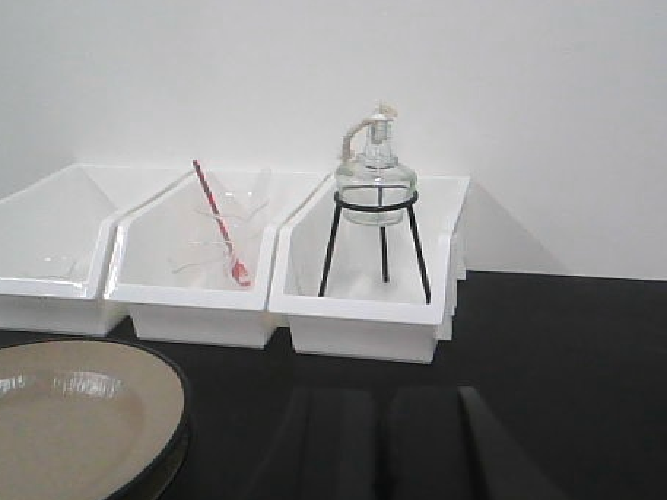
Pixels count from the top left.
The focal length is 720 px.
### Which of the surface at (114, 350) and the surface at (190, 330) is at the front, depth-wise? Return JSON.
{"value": "surface at (114, 350)"}

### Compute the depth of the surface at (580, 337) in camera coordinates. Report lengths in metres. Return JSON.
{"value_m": 0.662}

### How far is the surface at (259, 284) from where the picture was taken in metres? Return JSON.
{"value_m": 0.643}

